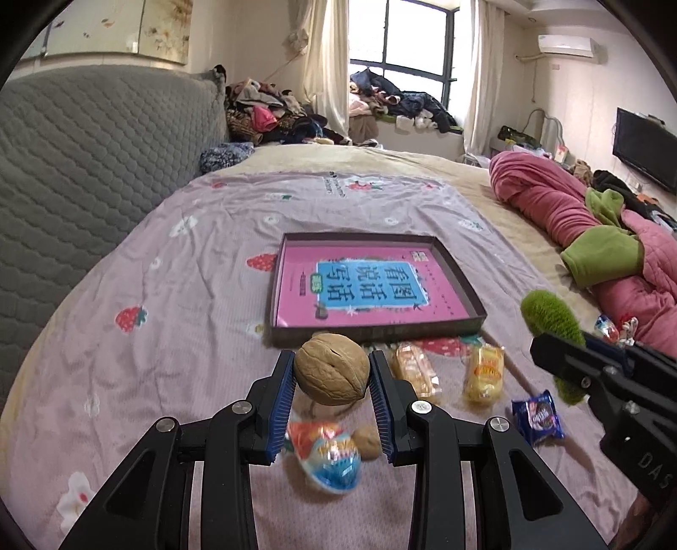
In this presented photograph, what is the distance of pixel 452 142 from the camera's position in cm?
244.9

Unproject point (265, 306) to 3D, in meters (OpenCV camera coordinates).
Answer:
(-0.101, 0.024, 0.372)

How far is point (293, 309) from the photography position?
36.7 cm

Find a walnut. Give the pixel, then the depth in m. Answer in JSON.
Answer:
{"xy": [331, 375], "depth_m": 0.100}

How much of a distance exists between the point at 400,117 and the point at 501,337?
9.108ft

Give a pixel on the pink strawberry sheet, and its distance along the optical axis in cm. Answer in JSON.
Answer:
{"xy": [169, 296], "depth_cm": 35.8}

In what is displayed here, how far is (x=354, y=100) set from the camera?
2126 millimetres

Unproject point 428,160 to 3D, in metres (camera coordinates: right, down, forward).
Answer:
(0.561, -0.775, 1.352)

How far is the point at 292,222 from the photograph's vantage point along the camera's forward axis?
55.0cm

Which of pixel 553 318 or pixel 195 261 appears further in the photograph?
pixel 195 261

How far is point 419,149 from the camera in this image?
8.299 ft

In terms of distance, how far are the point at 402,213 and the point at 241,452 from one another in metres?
0.635

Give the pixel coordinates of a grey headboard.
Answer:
[85,169]

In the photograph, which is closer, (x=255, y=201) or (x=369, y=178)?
(x=255, y=201)

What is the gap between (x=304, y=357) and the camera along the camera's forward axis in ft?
0.350

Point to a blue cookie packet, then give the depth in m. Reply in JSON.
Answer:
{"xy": [538, 417], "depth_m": 0.201}

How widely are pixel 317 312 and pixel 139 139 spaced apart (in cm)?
83.8

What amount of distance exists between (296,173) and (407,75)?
3034 millimetres

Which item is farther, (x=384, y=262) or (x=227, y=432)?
(x=384, y=262)

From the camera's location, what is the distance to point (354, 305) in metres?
0.380

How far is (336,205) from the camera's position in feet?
2.073

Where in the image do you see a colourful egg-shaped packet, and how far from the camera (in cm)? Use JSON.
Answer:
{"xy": [328, 455], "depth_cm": 17.4}
